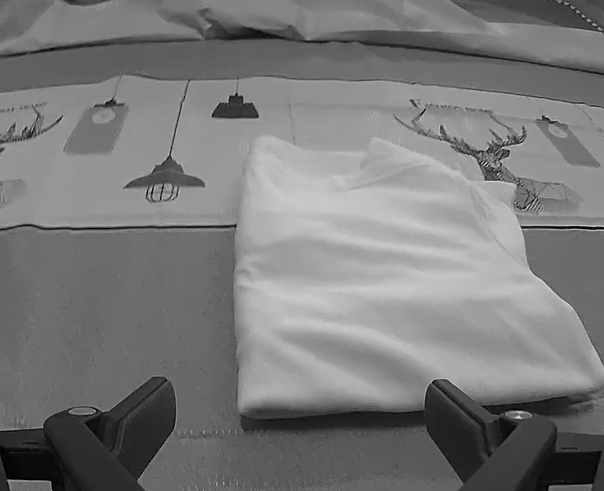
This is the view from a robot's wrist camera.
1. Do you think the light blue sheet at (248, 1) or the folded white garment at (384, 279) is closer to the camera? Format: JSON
{"answer": "folded white garment"}
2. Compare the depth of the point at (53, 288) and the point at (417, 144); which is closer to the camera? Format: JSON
{"answer": "point at (53, 288)"}
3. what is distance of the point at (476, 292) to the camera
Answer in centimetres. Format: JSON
{"answer_cm": 33.8}
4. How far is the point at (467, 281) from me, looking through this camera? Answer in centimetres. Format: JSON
{"answer_cm": 35.0}
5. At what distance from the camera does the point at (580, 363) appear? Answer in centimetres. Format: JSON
{"answer_cm": 30.8}
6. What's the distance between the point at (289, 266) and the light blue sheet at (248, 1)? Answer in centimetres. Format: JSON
{"answer_cm": 61.4}
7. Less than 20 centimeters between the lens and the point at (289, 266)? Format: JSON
{"answer": false}
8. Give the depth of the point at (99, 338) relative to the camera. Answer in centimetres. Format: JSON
{"answer_cm": 34.3}
